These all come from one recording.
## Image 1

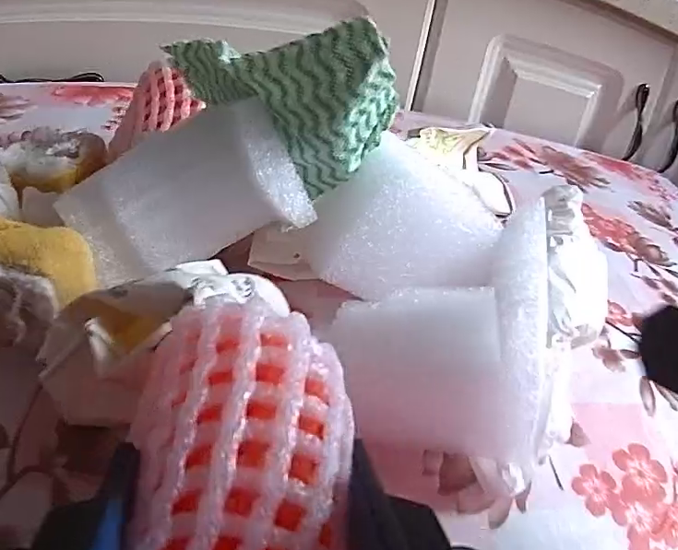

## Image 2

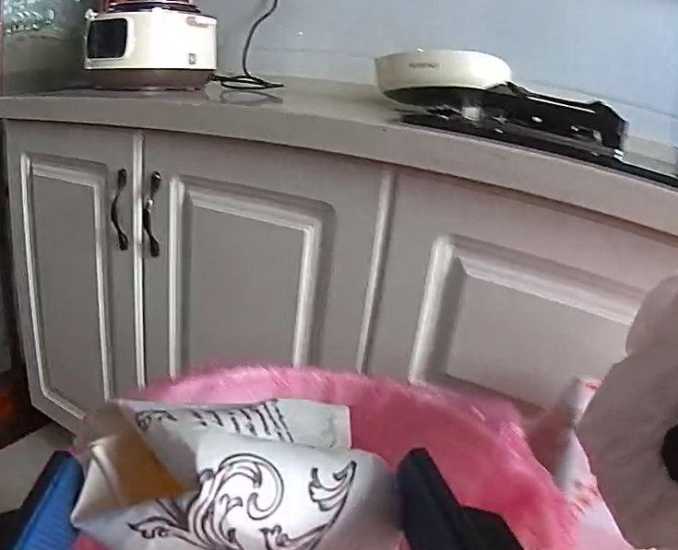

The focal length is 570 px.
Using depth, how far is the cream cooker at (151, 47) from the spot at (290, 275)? 586 millimetres
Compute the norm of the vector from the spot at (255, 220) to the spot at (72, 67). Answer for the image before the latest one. 385 millimetres
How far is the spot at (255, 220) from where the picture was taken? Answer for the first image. 213 millimetres
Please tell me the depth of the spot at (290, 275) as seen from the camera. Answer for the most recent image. 719 millimetres
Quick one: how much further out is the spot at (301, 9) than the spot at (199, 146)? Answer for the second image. 476 millimetres
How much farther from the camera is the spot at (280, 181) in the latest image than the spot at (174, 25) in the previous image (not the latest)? 215 millimetres
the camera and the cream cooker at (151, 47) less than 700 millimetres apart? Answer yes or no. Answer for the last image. no
